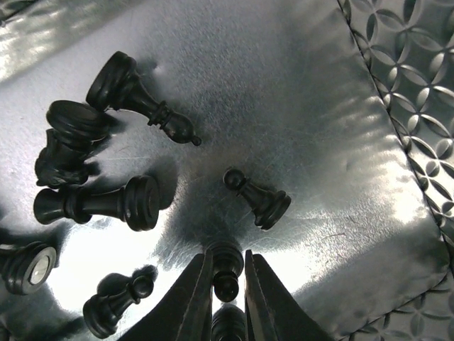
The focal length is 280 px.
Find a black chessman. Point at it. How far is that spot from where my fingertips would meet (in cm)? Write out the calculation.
Where the fingertips would meet: pixel (229, 269), depth ≈ 9.6 cm
Black chessman: pixel (117, 89), depth ≈ 8.0 cm
Ahead = object depth − fingertip depth = 8.0 − 9.6 = -1.6 cm
Right of the fingertips ≈ -3.2 cm
Down from the fingertips ≈ -5.7 cm
Straight-line distance = √(ahead² + right² + down²) = √((-1.6)² + (-3.2)² + (-5.7)²) = 6.7 cm
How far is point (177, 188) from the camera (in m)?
0.104
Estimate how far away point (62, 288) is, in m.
0.108
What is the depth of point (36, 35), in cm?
9.1
